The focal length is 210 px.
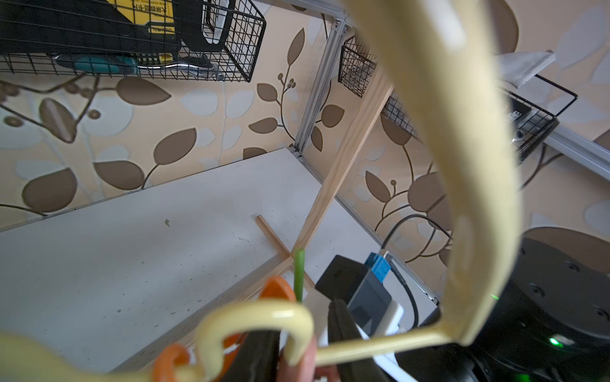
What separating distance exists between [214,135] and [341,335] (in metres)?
0.582

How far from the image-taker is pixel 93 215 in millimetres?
430

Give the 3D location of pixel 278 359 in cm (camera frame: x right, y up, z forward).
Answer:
(-0.9, -5.3, 7.2)

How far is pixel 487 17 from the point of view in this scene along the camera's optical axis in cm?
40.0

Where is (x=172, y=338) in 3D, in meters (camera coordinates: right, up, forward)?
(-0.217, -0.228, 0.350)

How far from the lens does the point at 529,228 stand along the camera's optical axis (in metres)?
0.450

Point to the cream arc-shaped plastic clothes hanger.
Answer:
(468, 138)

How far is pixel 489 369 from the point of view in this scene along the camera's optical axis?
0.498ft

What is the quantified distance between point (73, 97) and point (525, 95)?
0.768 meters

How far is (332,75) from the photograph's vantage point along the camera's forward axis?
0.672 m

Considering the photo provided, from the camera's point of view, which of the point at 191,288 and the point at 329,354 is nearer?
the point at 329,354

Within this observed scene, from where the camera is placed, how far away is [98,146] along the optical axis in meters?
0.404

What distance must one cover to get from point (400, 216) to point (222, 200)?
52.0 cm

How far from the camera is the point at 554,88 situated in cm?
36.2

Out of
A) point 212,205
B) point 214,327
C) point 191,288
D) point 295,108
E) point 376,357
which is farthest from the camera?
point 295,108

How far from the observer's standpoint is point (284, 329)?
67mm

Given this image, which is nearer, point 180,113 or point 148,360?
point 148,360
